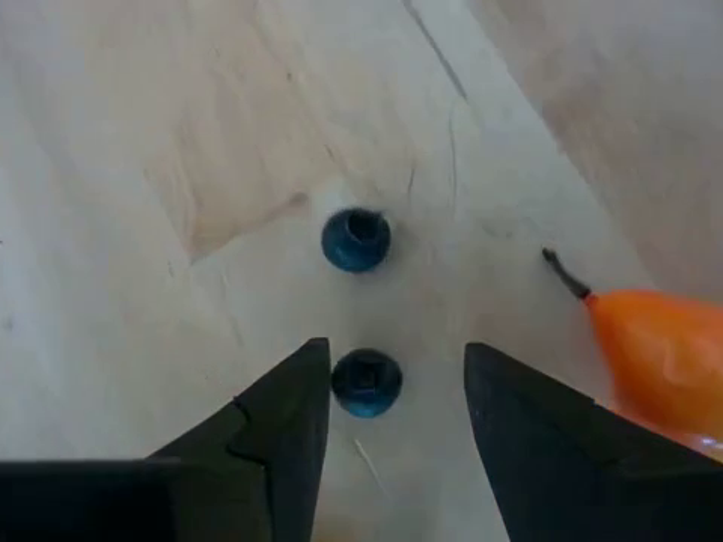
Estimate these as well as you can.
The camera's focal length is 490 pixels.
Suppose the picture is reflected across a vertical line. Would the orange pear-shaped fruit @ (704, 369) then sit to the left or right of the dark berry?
left
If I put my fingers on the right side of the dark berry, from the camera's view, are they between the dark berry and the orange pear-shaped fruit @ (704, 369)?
yes
